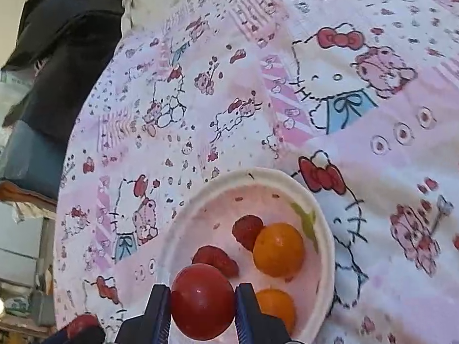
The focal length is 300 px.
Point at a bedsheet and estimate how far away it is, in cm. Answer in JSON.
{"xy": [407, 52], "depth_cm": 18.6}
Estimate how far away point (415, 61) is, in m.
0.180
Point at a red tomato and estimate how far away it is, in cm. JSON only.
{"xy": [202, 294], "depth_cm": 11.7}
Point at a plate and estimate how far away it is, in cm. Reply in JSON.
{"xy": [268, 194], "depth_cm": 27.3}
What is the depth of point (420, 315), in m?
0.145
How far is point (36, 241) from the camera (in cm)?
249.0
